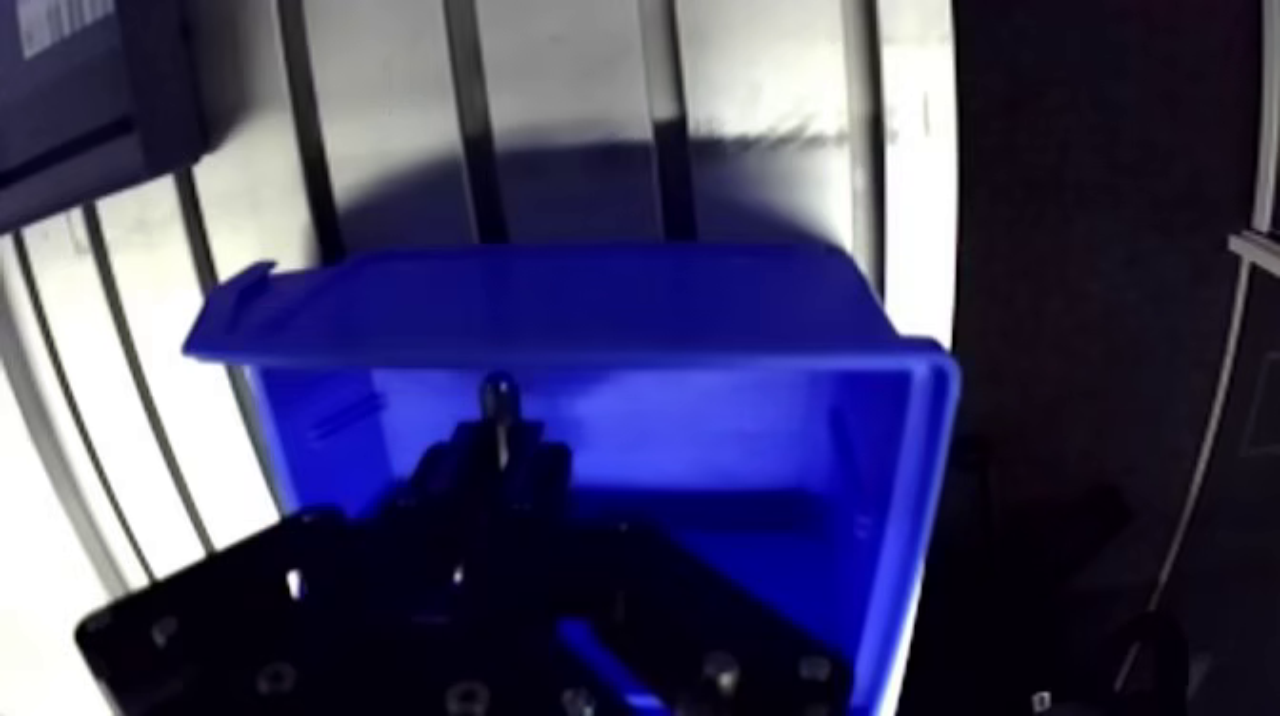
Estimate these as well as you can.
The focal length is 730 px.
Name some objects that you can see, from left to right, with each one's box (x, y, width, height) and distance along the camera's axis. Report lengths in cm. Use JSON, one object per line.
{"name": "black box", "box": [0, 0, 206, 232], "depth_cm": 17.3}
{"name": "blue plastic bin", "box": [187, 244, 771, 470], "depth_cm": 20.6}

